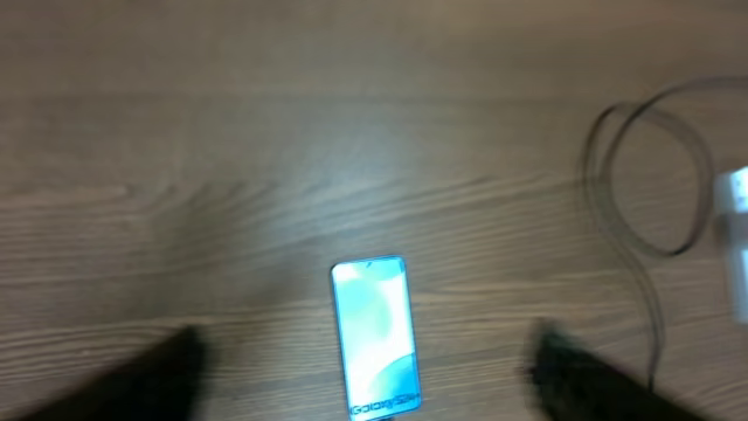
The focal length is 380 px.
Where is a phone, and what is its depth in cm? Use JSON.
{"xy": [369, 281], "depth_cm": 38.1}
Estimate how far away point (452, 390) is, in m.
0.406
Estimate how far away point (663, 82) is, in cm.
51.2
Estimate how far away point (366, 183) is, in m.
0.398
